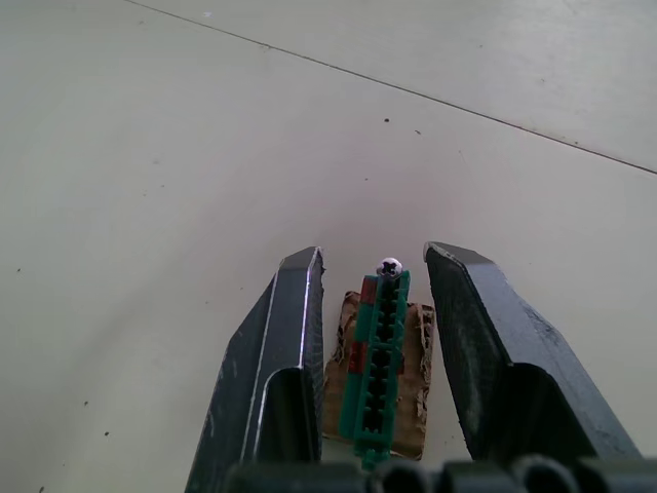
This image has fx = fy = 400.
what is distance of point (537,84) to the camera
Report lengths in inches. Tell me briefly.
The picture puts point (537,84) at a depth of 6.1 inches.
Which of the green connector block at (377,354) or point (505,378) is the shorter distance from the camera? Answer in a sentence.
Of the two, the green connector block at (377,354) and point (505,378), the one nearest the camera is point (505,378).
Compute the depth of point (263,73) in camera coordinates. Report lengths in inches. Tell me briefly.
Looking through the camera, point (263,73) is about 6.6 inches away.
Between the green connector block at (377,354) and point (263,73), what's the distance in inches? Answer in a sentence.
distance from the green connector block at (377,354) to point (263,73) is roughly 5.0 inches
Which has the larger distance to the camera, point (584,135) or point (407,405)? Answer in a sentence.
Of point (584,135) and point (407,405), the one farther from the camera is point (584,135).
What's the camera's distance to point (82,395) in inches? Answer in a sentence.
Relative to the camera, point (82,395) sits at a depth of 3.9 inches.
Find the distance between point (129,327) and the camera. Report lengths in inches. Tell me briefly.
The depth of point (129,327) is 4.2 inches.
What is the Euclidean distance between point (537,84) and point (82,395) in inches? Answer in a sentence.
The segment joining point (537,84) and point (82,395) has a length of 7.2 inches.
